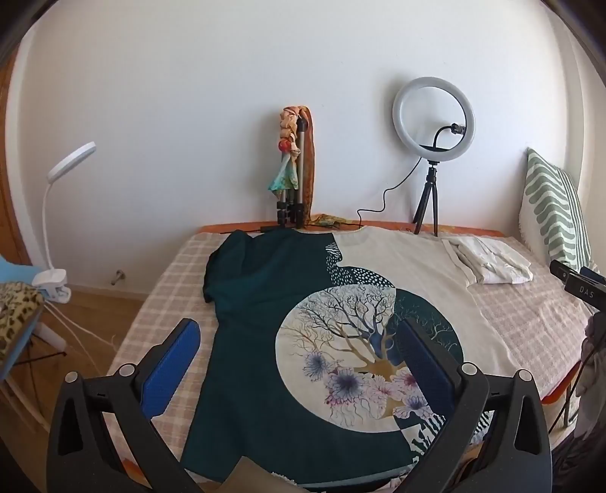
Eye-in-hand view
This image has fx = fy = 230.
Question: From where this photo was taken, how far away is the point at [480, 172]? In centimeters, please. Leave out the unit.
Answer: 56.1

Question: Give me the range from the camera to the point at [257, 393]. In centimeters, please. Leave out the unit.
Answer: 22.0

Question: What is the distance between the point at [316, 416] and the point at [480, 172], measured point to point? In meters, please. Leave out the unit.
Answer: 0.809

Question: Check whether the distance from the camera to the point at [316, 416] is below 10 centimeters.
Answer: No

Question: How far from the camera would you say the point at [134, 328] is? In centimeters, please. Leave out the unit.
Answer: 29.0

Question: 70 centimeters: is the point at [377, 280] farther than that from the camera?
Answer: No

